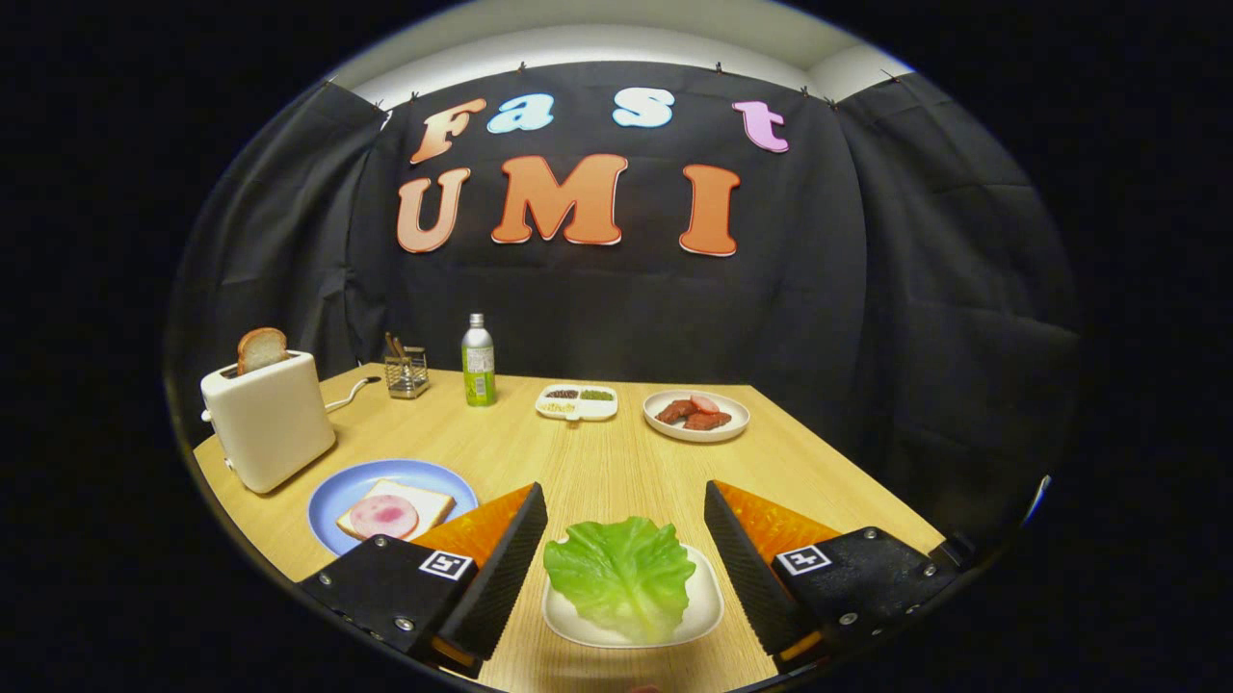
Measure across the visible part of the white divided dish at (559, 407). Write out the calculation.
Real span: about 16.0 cm
Edges: (537, 401), (616, 401)
Apparent span = 616 - 537 = 79 px
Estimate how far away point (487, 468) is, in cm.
37.6
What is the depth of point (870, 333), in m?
0.70
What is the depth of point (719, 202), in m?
0.73
